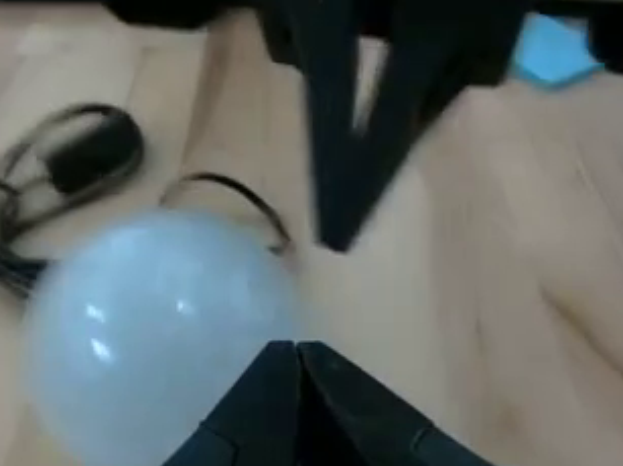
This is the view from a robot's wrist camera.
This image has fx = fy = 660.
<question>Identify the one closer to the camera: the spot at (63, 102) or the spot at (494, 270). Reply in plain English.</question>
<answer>The spot at (494, 270), I think.</answer>
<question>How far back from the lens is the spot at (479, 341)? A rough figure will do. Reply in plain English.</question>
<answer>The spot at (479, 341) sits about 12 inches away.</answer>
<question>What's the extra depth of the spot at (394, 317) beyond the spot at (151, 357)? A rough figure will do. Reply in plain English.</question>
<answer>Looks like 8 inches.</answer>
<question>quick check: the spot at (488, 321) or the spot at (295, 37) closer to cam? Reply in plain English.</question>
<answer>The spot at (295, 37).</answer>
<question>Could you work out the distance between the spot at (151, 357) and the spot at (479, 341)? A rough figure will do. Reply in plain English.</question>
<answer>My estimate is 9 inches.</answer>
